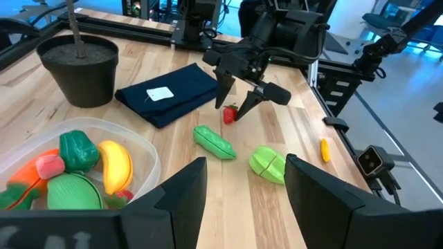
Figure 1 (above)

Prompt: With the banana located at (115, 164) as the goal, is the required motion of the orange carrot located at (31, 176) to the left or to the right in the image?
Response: right

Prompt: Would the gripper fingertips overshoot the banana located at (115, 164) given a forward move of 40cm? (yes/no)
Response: yes

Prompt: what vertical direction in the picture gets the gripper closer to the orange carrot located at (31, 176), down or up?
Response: down

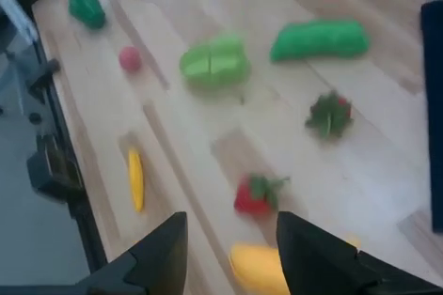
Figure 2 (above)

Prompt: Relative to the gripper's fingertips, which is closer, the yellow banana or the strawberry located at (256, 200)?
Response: strawberry

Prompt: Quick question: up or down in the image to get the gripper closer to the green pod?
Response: up

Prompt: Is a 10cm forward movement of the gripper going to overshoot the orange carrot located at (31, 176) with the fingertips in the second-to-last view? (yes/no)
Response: no

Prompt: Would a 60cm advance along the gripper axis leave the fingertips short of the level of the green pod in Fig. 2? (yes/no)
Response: no

